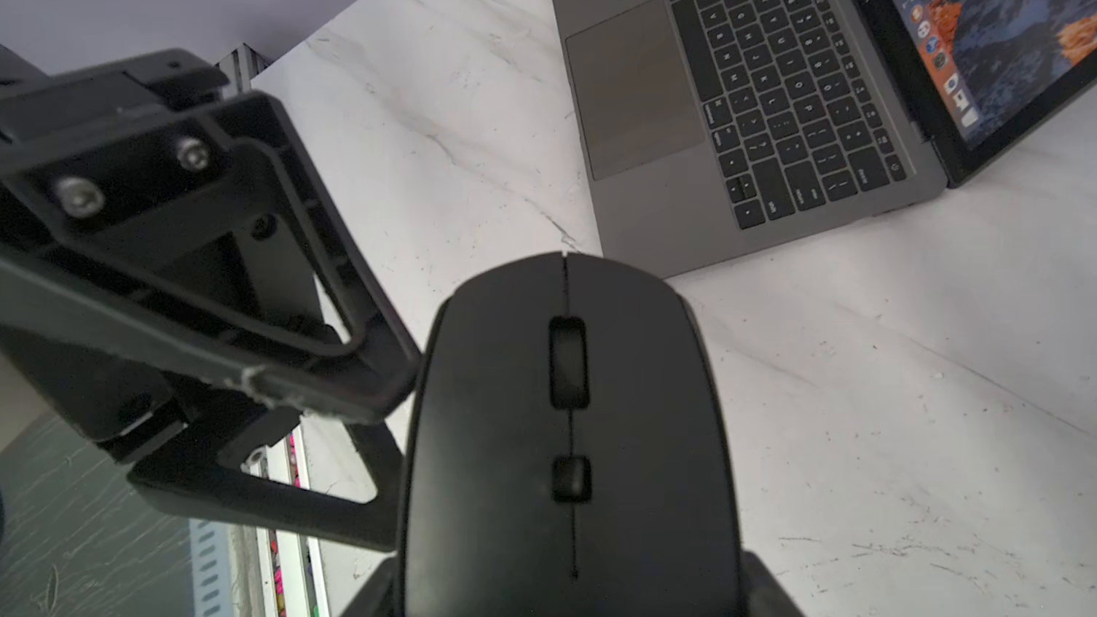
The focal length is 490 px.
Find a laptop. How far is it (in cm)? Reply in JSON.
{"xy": [821, 38], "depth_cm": 34.4}
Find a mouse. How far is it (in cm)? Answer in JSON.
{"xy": [573, 603], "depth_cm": 7.5}
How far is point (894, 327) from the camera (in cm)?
29.1
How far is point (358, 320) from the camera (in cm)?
10.3
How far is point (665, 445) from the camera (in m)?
0.08
